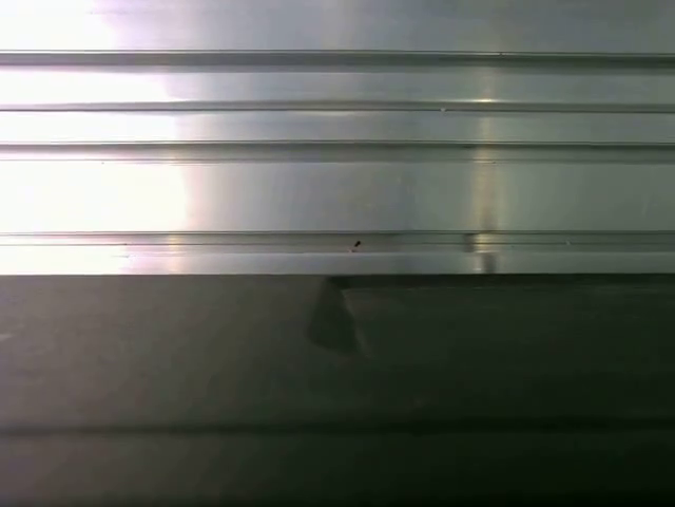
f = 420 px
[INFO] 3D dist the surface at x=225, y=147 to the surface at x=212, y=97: 2.3 cm
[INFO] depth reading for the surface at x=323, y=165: 20.2 cm
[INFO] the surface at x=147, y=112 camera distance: 19.4 cm
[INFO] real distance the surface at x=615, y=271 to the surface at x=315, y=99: 16.9 cm
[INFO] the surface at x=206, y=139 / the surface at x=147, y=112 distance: 3.1 cm
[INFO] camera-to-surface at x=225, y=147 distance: 19.7 cm
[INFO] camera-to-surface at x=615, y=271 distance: 20.5 cm
